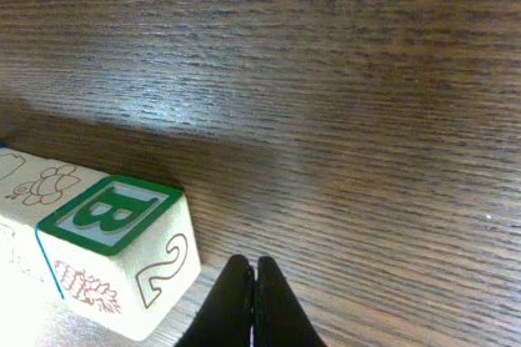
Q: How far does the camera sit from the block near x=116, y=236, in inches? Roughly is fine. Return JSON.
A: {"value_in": 4}
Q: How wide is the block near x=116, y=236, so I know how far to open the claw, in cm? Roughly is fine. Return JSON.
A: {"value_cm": 4}
